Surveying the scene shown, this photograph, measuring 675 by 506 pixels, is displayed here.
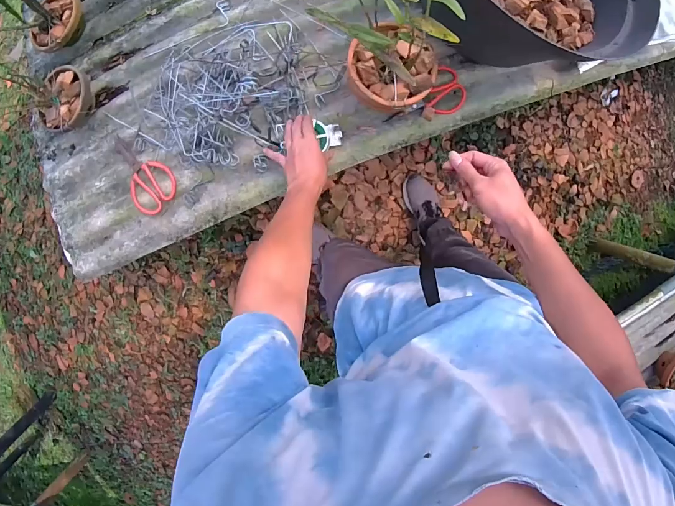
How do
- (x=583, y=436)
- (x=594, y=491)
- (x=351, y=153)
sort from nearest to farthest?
1. (x=594, y=491)
2. (x=583, y=436)
3. (x=351, y=153)

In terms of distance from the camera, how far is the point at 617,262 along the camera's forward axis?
4.543ft

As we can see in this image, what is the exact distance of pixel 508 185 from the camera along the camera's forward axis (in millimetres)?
463

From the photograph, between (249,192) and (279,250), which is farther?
(249,192)

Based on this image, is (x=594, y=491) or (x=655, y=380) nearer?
(x=594, y=491)

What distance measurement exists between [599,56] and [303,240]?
56.9 cm

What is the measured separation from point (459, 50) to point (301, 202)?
48.4 cm

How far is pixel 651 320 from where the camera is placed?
827mm

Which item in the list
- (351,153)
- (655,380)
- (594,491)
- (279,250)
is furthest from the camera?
(655,380)

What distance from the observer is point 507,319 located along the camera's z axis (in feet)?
1.324

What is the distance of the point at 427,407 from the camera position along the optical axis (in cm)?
25.2

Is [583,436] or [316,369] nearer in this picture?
[583,436]

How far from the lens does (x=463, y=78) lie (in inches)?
27.90

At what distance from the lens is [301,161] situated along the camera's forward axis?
0.632 m

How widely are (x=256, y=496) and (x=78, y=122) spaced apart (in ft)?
2.687

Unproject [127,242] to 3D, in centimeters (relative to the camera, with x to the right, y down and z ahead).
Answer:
(-45.5, -1.2, 74.0)

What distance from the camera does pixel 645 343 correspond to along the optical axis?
84.7 centimetres

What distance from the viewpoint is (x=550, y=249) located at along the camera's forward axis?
41.3cm

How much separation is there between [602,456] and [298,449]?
0.681 feet

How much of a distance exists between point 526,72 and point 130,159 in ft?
2.919

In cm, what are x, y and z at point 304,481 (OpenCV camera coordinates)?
(-2.4, 14.6, 21.2)

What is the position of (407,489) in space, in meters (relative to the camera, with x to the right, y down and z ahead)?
(0.036, 0.138, 0.188)

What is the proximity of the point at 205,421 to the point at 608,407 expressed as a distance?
0.321 meters
